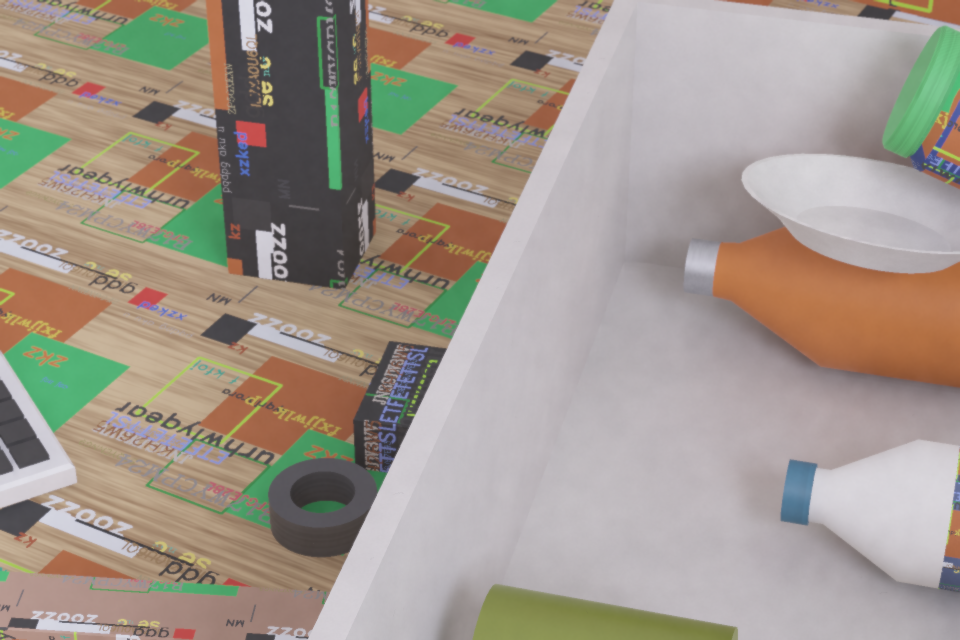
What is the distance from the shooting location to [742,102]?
112.8cm

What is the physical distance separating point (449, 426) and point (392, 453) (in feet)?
0.751

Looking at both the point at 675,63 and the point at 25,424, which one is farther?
the point at 675,63

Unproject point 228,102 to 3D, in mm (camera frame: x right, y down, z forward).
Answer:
(-139, -120, 1131)

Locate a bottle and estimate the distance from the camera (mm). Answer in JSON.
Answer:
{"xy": [888, 509], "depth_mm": 940}

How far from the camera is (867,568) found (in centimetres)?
98.4

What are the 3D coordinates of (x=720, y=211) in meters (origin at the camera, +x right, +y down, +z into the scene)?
(0.137, -0.062, 1.170)

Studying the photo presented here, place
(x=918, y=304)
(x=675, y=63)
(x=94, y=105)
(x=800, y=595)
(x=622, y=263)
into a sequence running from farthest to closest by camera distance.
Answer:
(x=94, y=105) → (x=622, y=263) → (x=675, y=63) → (x=918, y=304) → (x=800, y=595)

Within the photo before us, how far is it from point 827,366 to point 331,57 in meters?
0.313

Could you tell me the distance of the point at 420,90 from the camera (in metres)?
1.383

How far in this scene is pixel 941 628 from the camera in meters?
0.950

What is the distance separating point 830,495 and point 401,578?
0.889ft

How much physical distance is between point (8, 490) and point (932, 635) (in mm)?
453

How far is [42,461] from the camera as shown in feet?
3.389

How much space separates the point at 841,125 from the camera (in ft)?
3.675

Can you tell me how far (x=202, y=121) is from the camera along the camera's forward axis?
4.423 feet

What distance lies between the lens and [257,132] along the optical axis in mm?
1138

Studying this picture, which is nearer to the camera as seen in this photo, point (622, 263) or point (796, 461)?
point (796, 461)
